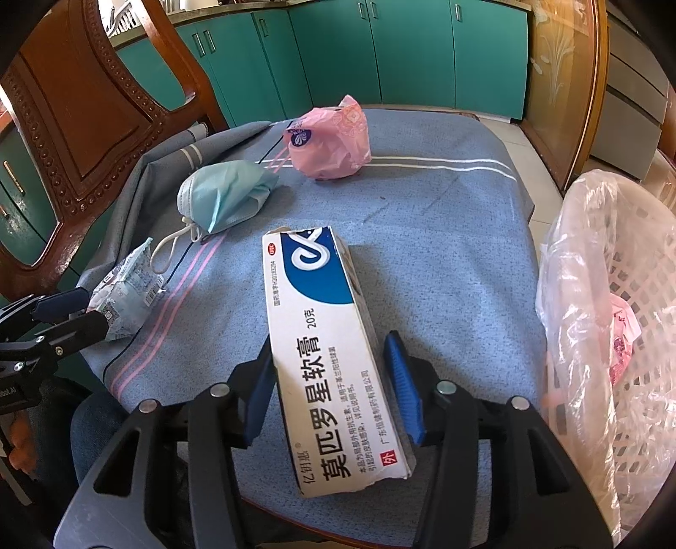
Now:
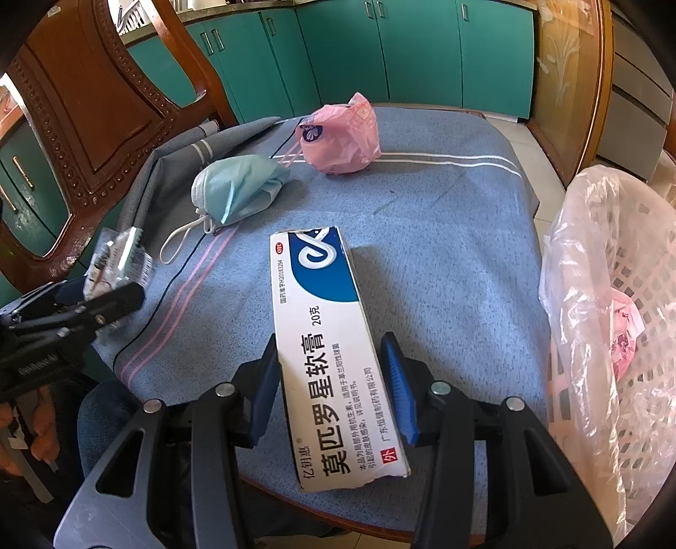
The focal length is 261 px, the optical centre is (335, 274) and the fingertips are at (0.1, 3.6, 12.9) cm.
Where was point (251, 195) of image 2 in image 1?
[238, 203]
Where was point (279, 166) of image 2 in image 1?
[267, 172]
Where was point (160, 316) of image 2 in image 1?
[148, 327]
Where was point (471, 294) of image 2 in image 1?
[465, 307]
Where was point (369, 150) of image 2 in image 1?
[359, 155]
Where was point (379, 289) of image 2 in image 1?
[369, 301]
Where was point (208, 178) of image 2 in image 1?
[194, 185]
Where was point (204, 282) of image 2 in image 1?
[191, 293]
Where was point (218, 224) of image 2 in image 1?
[205, 232]
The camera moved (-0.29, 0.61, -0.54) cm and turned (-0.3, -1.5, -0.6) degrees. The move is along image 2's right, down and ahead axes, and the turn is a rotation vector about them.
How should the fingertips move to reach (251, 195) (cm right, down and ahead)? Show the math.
Match in image 1: (238, 203)
Lens distortion: small
Without the rotation = (238, 203) rotated by (0.3, 1.5, 0.6) degrees = (246, 201)
Parallax in y = 201 − 195 = 6 px, too small to triangulate
Depth by eye ≈ 19.9 cm
Right of the camera ≈ -6.8 cm
Down from the camera ≈ -6.4 cm
Offset = (right, down, depth) − fingertips = (-6.8, -6.4, 19.9) − (0.1, 3.6, 12.9) = (-6.9, -10.0, 7.0) cm
Between the fingers? no
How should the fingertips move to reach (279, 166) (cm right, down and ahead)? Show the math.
Match in image 1: (267, 172)
Lens distortion: small
Without the rotation = (267, 172) rotated by (0.3, 1.5, 0.6) degrees = (275, 170)
Parallax in x = 275 − 279 = -4 px, too small to triangulate
Depth by eye ≈ 21.0 cm
Right of the camera ≈ -4.8 cm
Down from the camera ≈ -9.4 cm
Offset = (right, down, depth) − fingertips = (-4.8, -9.4, 21.0) − (0.1, 3.6, 12.9) = (-4.9, -13.0, 8.1) cm
Between the fingers? no
